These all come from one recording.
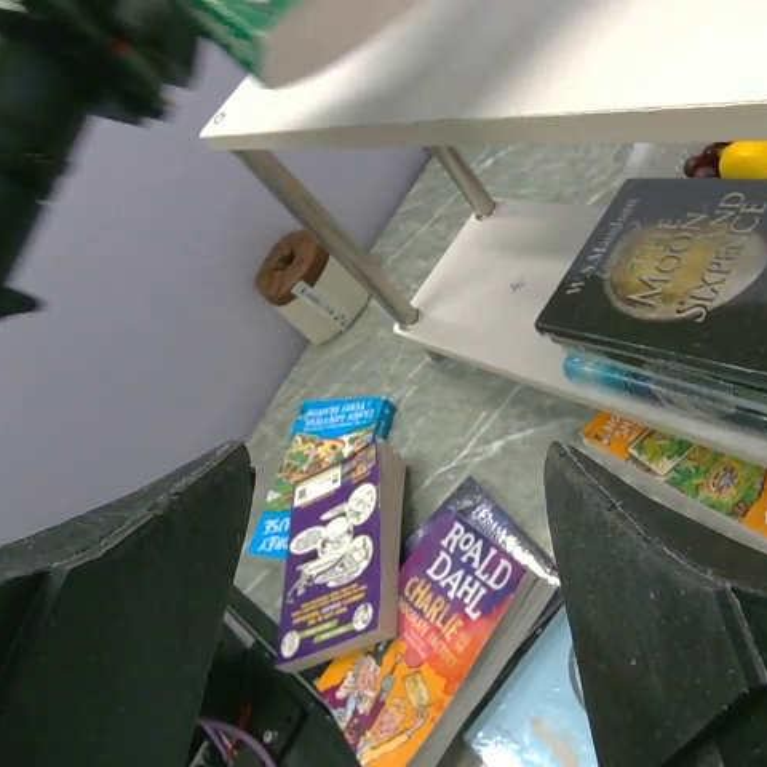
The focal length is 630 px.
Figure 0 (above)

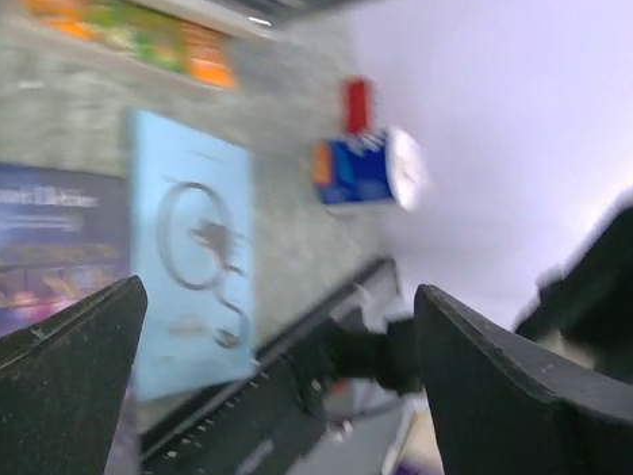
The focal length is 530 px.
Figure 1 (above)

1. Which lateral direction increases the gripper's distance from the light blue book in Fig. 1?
right
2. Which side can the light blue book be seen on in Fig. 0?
right
